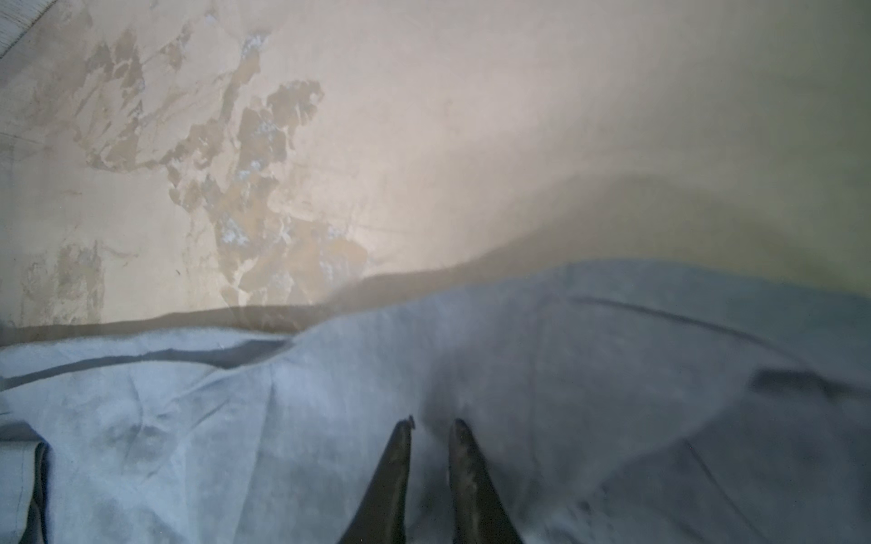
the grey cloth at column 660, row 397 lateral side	Right
